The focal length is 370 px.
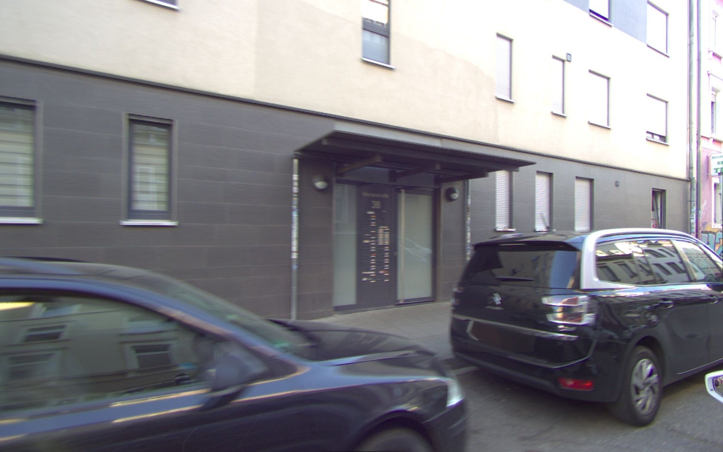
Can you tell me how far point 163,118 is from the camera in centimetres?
507

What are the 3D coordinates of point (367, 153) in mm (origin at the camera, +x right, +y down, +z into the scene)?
(52, -1208, 6159)

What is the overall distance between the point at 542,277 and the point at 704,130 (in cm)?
1631

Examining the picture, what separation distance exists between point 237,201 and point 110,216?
5.17 feet

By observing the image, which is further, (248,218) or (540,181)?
(540,181)

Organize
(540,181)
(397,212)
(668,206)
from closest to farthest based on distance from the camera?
(397,212), (540,181), (668,206)

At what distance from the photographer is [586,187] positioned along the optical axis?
10.3 meters

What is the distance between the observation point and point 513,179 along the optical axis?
860cm

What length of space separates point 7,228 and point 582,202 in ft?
38.4

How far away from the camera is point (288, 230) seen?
231 inches

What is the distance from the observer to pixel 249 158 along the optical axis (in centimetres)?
558

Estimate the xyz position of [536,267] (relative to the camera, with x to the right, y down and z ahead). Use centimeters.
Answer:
(151, 33, 326)

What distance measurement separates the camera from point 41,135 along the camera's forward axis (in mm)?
4348

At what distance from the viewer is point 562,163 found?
957cm

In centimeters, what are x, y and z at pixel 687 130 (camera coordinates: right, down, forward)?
(1142, -334, 1311)

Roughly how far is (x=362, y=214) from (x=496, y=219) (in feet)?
11.5

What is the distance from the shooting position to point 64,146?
443 centimetres

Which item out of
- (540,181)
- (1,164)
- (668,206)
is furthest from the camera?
(668,206)

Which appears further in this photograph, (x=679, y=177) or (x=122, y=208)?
(x=679, y=177)

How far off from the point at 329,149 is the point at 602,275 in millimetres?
4112

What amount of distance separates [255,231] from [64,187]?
2.34 metres

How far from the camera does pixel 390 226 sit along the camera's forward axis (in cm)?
701

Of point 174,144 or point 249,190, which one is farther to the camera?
point 249,190
